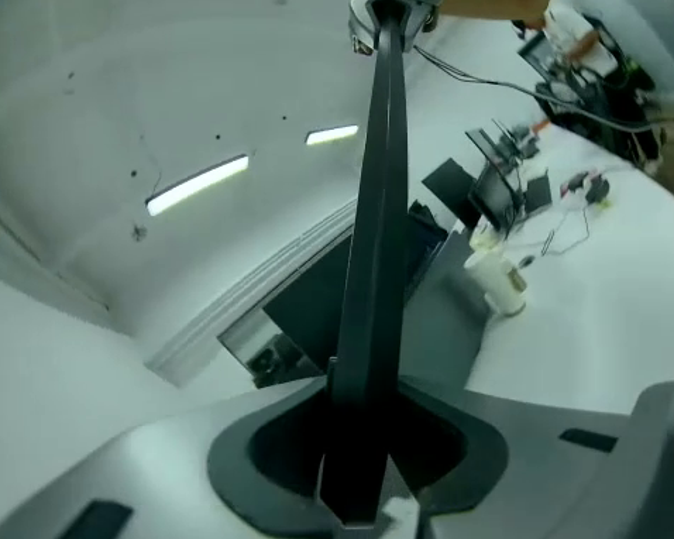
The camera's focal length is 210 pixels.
Judging from the image, how far is the paper cup at x=505, y=284 from the surface at x=308, y=244?
Answer:
Around 11.0 feet
Tell me the distance between the camera and the paper cup at x=505, y=284.
Answer:
Around 1.5 feet
Could you estimate how far the surface at x=196, y=154 is from the camera?
Answer:
Around 7.4 feet
Please tell me the depth of the surface at x=262, y=143 as seen from the camera.
Answer:
Around 9.4 feet
How far is the surface at x=207, y=246 from the surface at x=196, y=154?
Answer:
Around 4.6 feet
